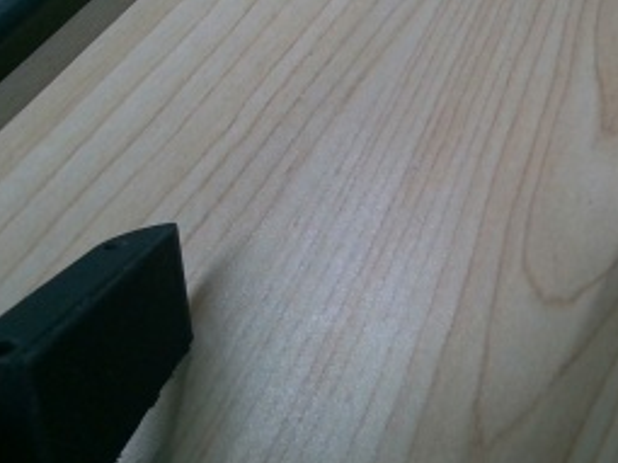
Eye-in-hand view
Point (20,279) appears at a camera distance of 13.3 cm.
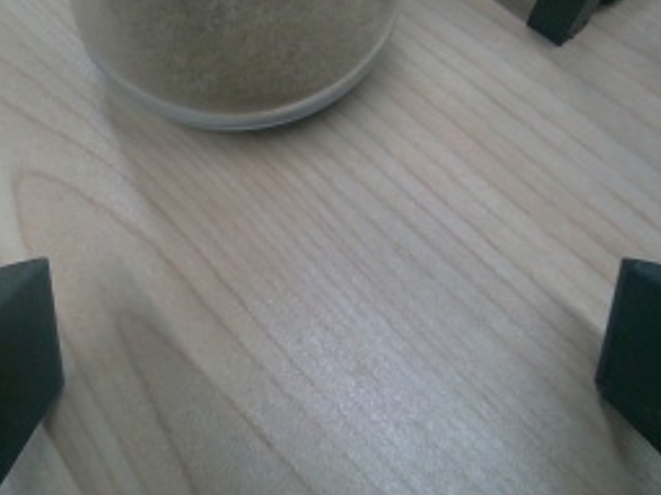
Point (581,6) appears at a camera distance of 15.1 cm.
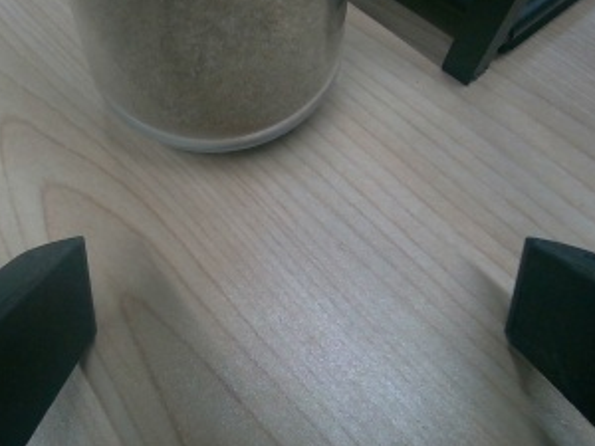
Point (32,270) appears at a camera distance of 6.9 cm.
